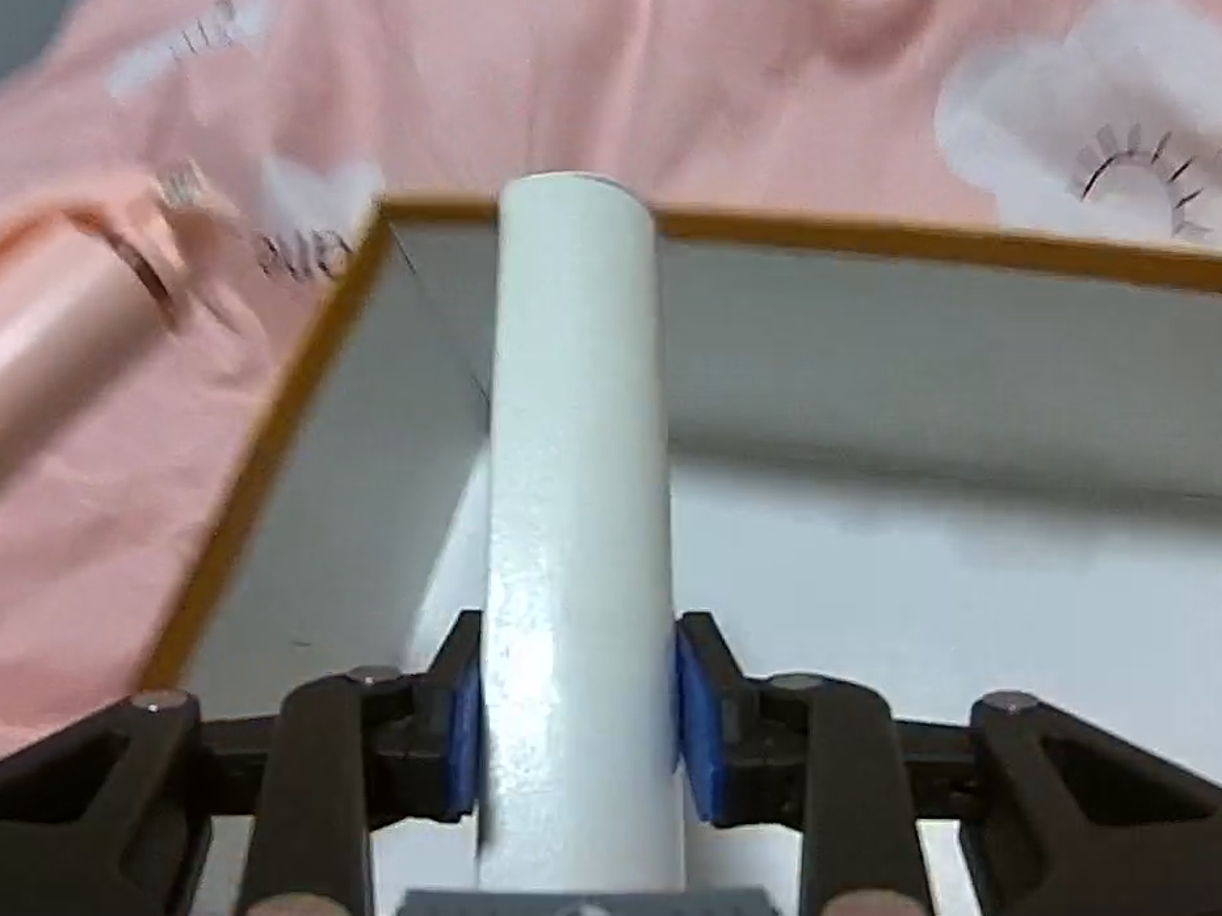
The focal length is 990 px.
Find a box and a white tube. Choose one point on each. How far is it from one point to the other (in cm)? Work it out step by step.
Box: at (1133, 487), depth ~ 28.7 cm
White tube: at (579, 777), depth ~ 11.1 cm
Difference in the image plane ~ 18.1 cm
Depth difference = 28.7 - 11.1 = 17.6 cm
Total distance = sqrt(difference in the image plane**2 + depth difference**2) = sqrt(18.1**2 + 17.6**2) = 25.2 cm
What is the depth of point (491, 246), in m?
0.295
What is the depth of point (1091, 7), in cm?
32.8
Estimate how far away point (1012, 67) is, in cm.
34.7
